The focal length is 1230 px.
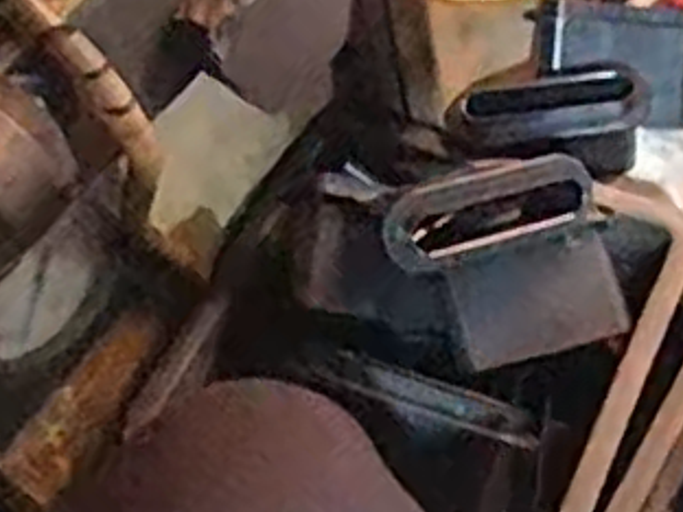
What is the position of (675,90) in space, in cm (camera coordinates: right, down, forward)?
(22.6, -11.3, 81.4)

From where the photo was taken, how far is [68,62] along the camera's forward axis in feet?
1.535

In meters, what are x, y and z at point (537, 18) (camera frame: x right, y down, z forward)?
(0.131, -0.159, 0.811)

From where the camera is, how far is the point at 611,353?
692 mm

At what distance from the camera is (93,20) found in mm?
490

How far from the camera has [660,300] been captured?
686 mm

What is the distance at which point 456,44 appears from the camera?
761 millimetres

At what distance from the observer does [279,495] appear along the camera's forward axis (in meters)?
0.500

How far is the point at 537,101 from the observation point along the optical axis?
0.754m

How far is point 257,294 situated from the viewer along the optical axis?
73.2 cm

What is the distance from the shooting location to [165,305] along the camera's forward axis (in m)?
0.740

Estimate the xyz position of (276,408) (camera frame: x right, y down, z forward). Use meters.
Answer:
(-0.026, 0.062, 0.513)

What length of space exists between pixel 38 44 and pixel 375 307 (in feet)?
1.050

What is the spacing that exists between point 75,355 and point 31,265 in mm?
75

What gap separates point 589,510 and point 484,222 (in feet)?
0.543
